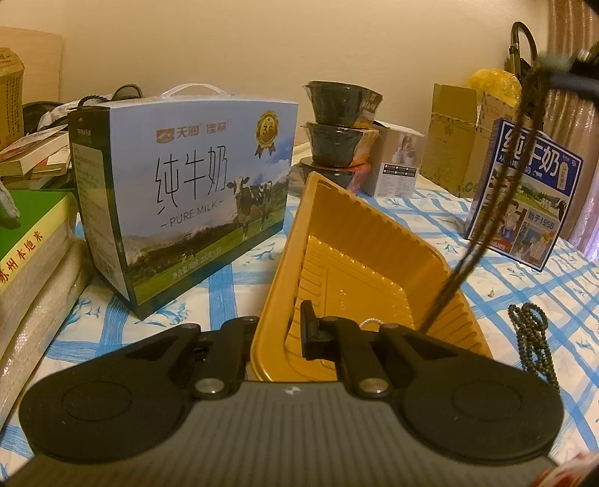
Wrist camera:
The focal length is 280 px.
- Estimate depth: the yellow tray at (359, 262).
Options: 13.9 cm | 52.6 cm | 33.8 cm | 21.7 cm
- 33.8 cm
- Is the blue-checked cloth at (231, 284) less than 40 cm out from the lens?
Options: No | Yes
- Yes
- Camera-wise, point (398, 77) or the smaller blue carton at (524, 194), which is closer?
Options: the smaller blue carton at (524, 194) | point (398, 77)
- the smaller blue carton at (524, 194)
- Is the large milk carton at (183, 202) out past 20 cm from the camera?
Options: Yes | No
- Yes
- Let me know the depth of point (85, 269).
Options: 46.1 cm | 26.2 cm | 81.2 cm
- 26.2 cm
